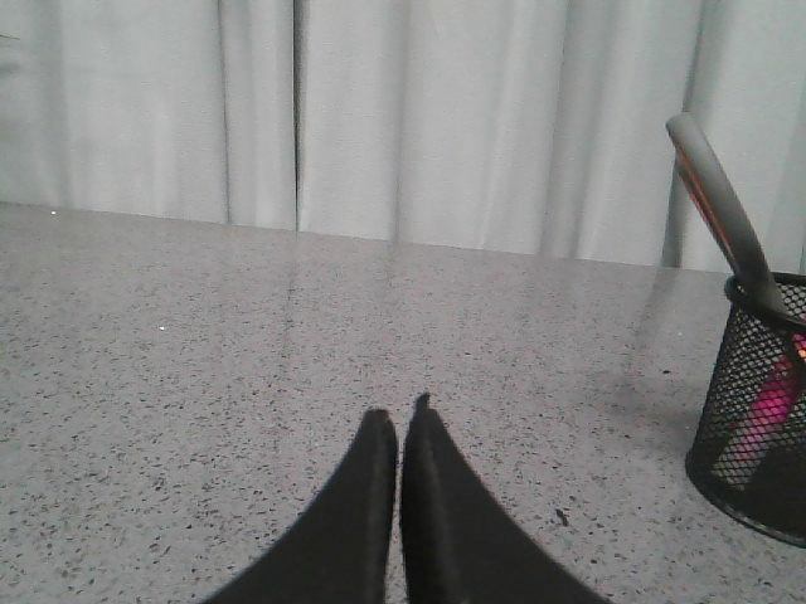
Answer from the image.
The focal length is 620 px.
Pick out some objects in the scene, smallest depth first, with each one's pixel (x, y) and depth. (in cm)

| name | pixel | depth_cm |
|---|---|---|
| pink object | [751, 441] | 27.3 |
| black mesh pen holder | [747, 456] | 27.6 |
| white curtain | [530, 126] | 62.2 |

